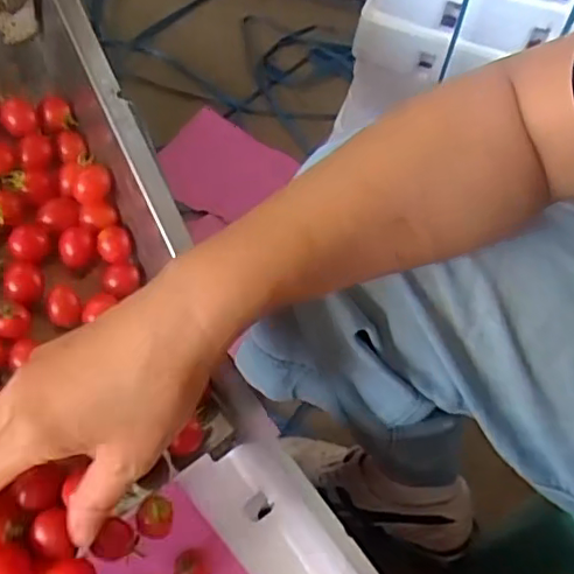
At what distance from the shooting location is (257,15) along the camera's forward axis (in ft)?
4.157

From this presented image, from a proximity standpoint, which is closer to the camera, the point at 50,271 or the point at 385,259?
the point at 385,259

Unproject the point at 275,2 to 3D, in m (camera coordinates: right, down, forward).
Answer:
(-0.023, -0.552, 1.283)

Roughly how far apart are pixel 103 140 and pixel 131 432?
246 mm

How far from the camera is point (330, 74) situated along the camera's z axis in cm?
120.7

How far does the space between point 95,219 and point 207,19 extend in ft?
2.965

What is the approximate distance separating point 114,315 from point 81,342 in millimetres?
19

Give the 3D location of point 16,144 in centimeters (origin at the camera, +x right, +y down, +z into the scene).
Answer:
(-18.8, -9.9, 45.5)

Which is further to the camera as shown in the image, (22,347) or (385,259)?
(22,347)

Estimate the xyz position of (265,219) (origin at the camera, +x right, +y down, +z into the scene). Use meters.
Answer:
(-0.011, -0.032, 0.317)

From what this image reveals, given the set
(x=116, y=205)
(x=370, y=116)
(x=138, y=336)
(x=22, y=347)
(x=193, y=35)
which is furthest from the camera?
(x=193, y=35)

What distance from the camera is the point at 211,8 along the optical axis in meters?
1.233

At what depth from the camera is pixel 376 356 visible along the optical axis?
0.432m

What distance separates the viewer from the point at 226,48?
1.270 meters

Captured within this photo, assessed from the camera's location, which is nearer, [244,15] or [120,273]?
[120,273]

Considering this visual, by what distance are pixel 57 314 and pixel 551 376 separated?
31.2 centimetres

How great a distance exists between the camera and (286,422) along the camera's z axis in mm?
809

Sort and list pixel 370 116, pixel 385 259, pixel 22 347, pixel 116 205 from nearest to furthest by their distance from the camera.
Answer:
pixel 385 259, pixel 22 347, pixel 116 205, pixel 370 116

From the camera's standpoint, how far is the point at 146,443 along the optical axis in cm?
30.2

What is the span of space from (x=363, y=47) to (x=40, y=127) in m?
0.418

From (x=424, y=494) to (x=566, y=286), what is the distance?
1.068 ft

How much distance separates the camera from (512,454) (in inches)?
18.66

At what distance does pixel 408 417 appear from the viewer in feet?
1.573
